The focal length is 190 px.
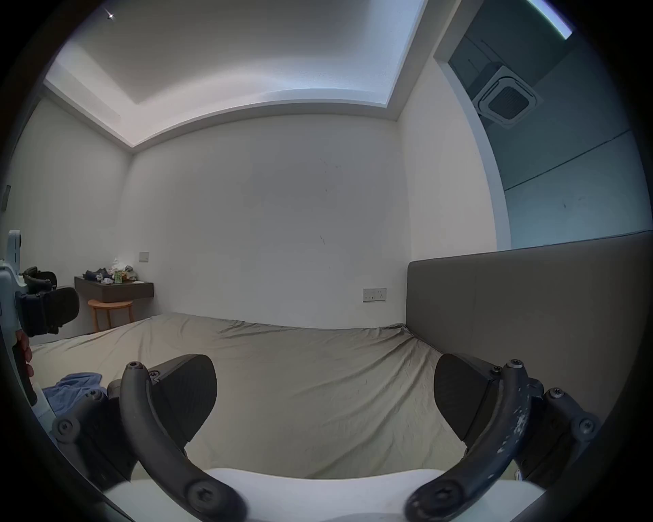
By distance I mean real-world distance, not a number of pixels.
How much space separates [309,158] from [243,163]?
571mm

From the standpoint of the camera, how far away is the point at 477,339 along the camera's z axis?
1.842 ft

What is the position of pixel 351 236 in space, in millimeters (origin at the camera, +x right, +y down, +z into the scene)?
(184, -187, 1405)

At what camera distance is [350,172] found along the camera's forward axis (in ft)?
4.70

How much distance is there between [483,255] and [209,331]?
1.53 metres

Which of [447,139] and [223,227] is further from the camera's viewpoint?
[223,227]

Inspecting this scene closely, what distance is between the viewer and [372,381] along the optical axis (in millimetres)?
644

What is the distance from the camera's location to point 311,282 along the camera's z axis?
1.39 m

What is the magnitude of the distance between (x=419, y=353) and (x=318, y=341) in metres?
0.58

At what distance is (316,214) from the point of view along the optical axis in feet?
4.62

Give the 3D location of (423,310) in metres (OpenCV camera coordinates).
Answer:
(0.591, 0.296, 1.064)

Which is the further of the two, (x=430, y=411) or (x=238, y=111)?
(x=238, y=111)

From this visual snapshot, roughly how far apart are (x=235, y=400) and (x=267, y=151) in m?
1.71

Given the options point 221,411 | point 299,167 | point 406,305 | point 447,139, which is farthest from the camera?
point 299,167

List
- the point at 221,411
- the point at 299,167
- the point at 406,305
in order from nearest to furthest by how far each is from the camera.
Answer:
the point at 221,411
the point at 406,305
the point at 299,167

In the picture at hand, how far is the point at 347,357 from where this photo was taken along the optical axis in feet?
2.88

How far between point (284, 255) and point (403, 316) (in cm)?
101.4

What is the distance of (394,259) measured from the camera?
139.9 centimetres

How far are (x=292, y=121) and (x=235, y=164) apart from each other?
2.126 feet

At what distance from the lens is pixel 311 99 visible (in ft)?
4.30

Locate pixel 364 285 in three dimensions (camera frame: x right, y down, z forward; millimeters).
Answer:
(275, 176, 1389)

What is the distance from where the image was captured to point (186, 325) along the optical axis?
109.2cm

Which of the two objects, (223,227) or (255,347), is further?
(223,227)
